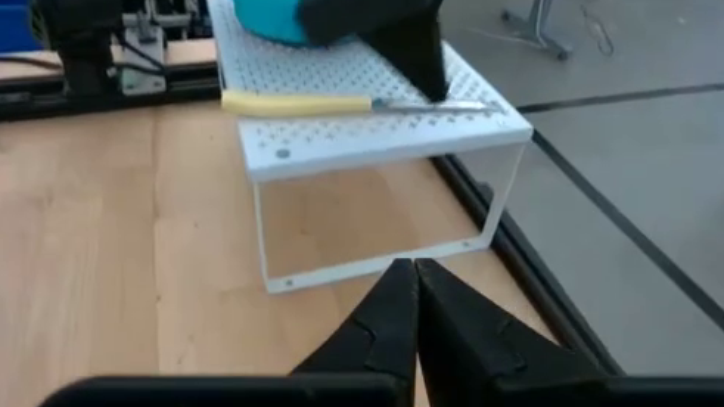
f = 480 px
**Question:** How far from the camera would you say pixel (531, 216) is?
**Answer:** 1787 millimeters

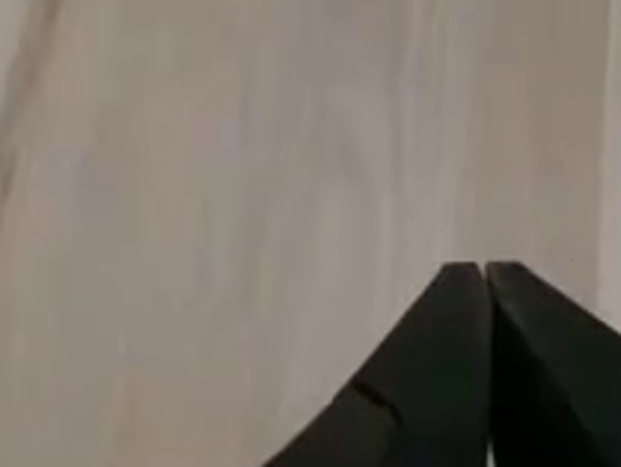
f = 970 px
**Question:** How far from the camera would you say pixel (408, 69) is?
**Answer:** 319 millimeters

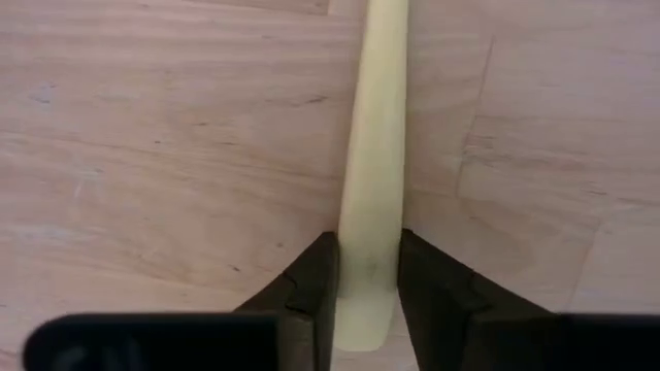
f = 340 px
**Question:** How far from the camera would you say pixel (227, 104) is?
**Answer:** 91 millimeters

